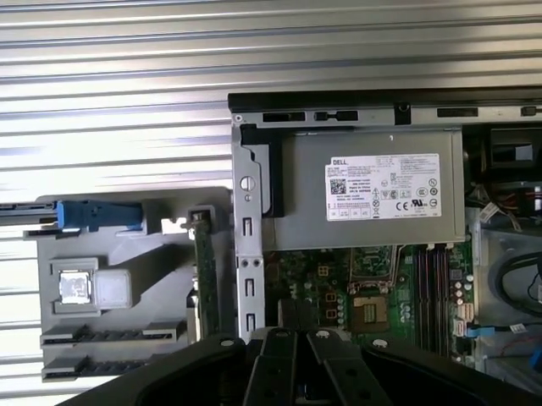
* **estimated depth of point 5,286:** 38 cm.
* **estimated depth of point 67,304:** 36 cm.
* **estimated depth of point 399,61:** 38 cm.
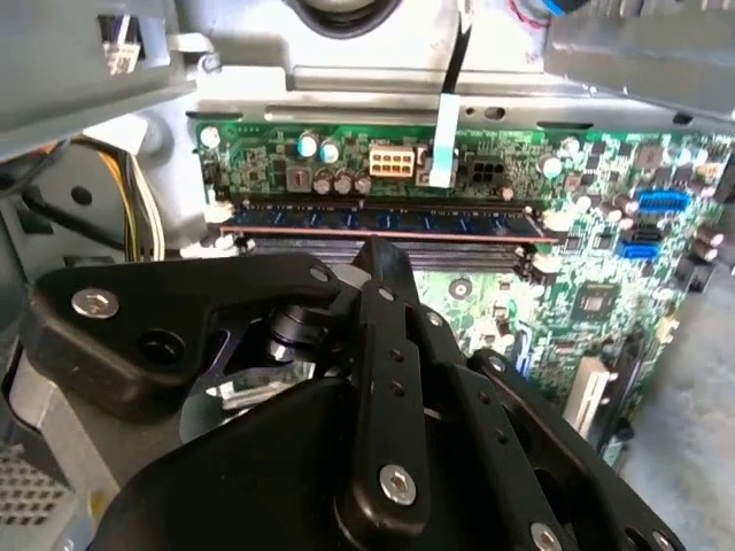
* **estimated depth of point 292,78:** 20 cm.
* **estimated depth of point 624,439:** 28 cm.
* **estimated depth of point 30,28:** 10 cm.
